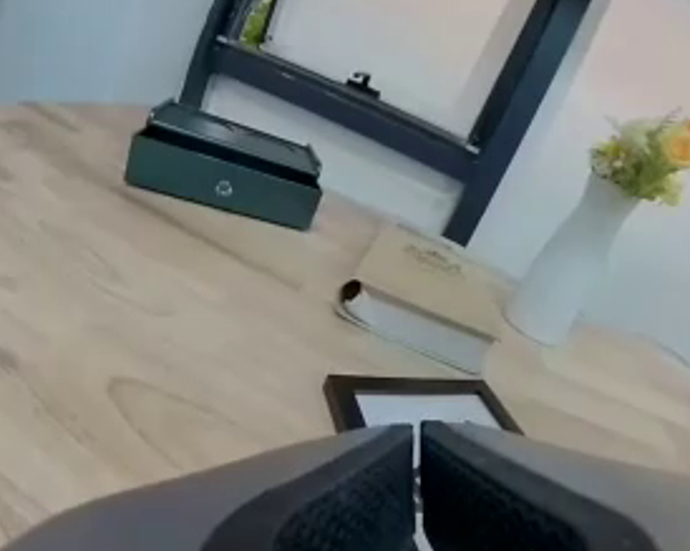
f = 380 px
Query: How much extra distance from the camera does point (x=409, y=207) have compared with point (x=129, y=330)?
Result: 829 mm
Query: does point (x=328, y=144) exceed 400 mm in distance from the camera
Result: yes
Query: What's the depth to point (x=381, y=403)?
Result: 260 mm
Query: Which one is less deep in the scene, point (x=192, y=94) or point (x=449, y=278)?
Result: point (x=449, y=278)
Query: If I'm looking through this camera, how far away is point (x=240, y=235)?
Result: 432 mm
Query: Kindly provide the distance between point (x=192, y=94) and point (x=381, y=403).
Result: 1133 mm
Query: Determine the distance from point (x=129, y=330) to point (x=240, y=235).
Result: 203 mm
